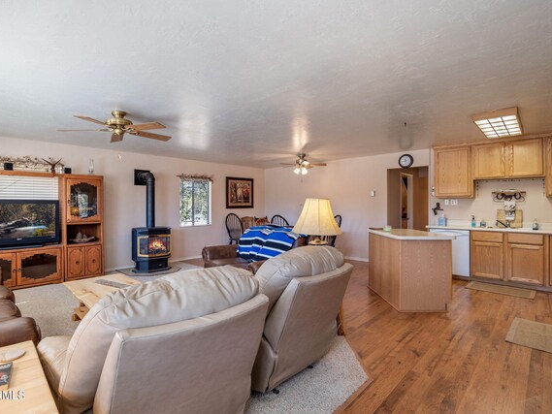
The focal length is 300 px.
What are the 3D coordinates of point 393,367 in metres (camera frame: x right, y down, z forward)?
(0.90, 1.24, 2.36)

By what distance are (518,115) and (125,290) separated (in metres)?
4.31

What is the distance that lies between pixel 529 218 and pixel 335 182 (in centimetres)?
351

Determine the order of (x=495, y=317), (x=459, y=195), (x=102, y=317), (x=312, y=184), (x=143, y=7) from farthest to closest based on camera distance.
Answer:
(x=312, y=184) > (x=459, y=195) > (x=495, y=317) > (x=143, y=7) > (x=102, y=317)

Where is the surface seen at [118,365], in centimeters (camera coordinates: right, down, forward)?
(-52, 53, 99)

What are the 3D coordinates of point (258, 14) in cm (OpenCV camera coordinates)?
(-10, -106, 165)

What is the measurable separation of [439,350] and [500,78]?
2335 mm

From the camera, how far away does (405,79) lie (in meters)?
2.52

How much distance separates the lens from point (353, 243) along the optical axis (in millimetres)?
6819

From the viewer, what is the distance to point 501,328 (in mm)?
3139

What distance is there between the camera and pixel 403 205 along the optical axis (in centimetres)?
740

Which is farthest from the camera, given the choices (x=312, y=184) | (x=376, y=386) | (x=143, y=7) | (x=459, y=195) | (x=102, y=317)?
(x=312, y=184)

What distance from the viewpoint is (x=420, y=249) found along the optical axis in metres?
3.58

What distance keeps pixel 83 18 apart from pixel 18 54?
799 mm

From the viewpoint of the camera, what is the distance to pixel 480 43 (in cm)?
199

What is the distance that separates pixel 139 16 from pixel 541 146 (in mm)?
5408

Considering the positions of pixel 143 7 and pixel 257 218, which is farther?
pixel 257 218

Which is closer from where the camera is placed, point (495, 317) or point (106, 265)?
point (495, 317)

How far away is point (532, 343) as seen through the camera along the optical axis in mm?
2798

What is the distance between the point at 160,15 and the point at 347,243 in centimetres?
605

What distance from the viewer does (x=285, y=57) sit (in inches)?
84.3

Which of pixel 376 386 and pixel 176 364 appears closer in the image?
pixel 176 364

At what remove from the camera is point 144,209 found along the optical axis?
6.11 meters
